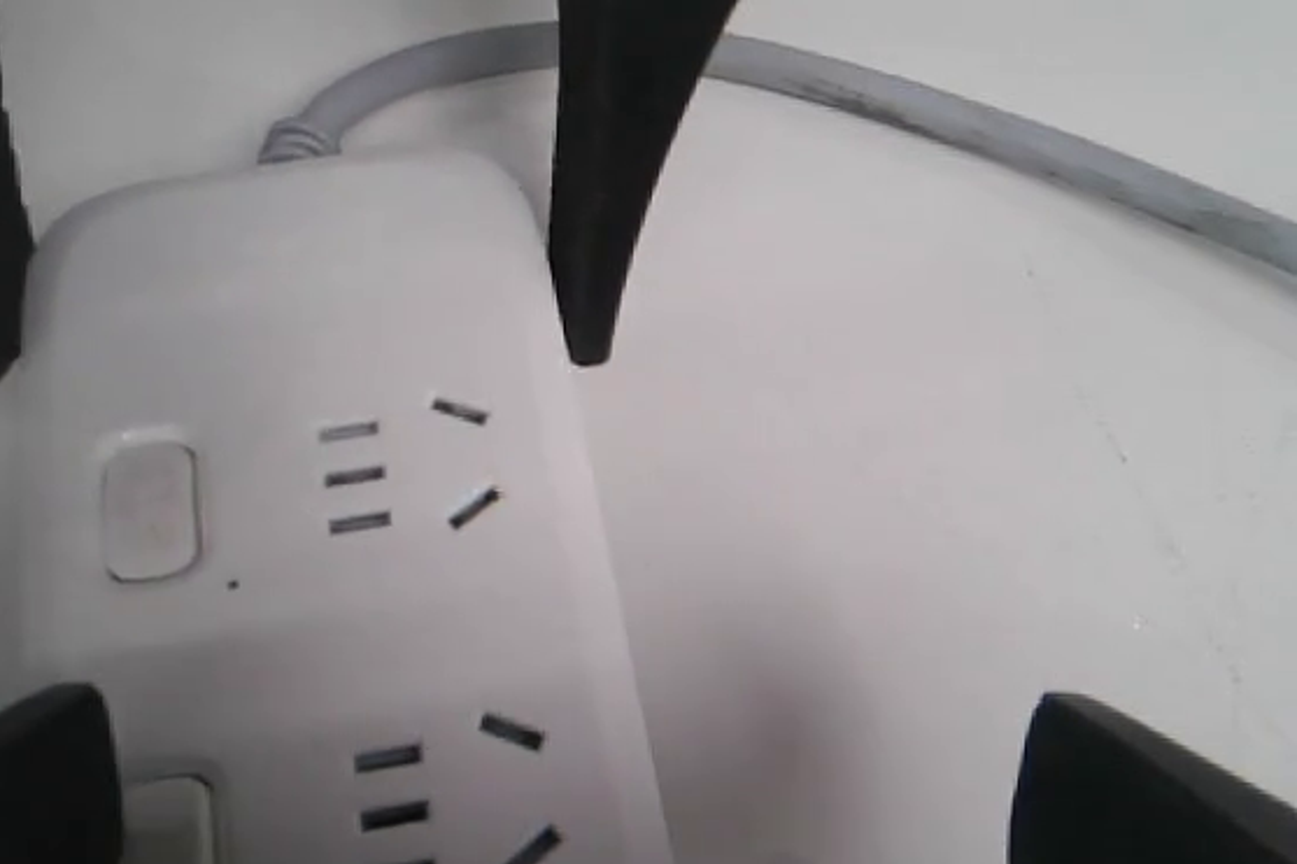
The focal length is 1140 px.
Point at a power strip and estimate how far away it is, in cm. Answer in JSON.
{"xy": [315, 557], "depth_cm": 13.0}
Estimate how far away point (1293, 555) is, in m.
0.163
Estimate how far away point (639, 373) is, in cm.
17.3
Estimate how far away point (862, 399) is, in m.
0.172
